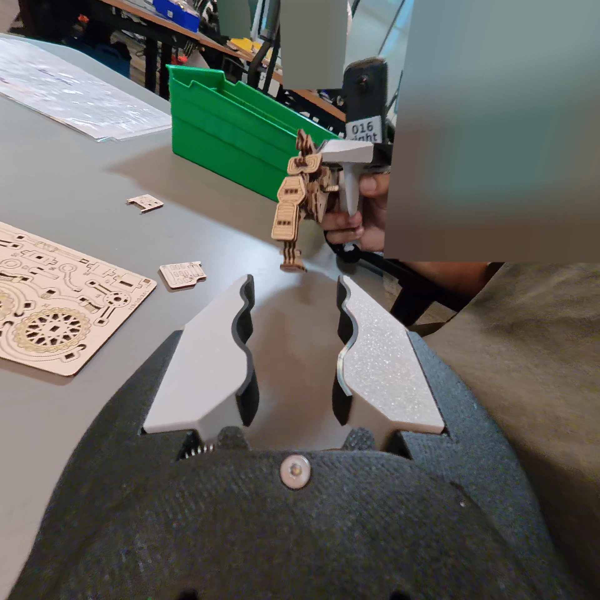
Depth estimate for the spot at pixel <411, 369>, please.
1. 0.146 m 2. 0.077 m

2. 0.077 m

Please verify whether the lens is less than 0.09 m from the spot at pixel <72, 257>.
1. Yes 2. No

2. No

Length of the straight line joining the spot at pixel <251, 126> and the spot at pixel <370, 368>?
1. 0.554 m 2. 0.187 m 3. 0.386 m 4. 0.269 m

3. 0.386 m

Which is nearer to the camera, would you say: the spot at pixel <370, 368> or the spot at pixel <353, 177>?
1. the spot at pixel <353, 177> 2. the spot at pixel <370, 368>

2. the spot at pixel <370, 368>

So how far away from us is the spot at pixel <161, 31> in this picture?
1. 1.981 m 2. 3.021 m

1. 1.981 m

What distance is the spot at pixel <251, 126> from the camera at?
1. 0.099 m 2. 0.229 m 3. 0.150 m 4. 0.348 m

4. 0.348 m

What's the depth to the spot at pixel <369, 589>?
1. 0.037 m 2. 0.066 m

1. 0.037 m

